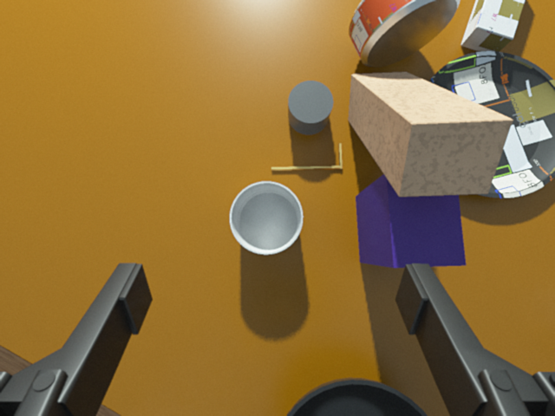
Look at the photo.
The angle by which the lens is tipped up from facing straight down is 8 deg.
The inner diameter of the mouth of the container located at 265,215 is 5.6 centimetres.
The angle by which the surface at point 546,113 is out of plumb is 66 deg.
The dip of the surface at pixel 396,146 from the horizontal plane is 90 deg.
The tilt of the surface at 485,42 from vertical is 0 deg.
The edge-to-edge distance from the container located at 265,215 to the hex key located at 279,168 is 2.2 centimetres.
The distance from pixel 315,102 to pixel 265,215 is 10.9 centimetres.
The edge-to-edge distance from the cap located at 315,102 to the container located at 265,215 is 6.2 centimetres.
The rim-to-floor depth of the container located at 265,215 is 3.3 centimetres.
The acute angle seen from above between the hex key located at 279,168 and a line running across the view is 1 deg.
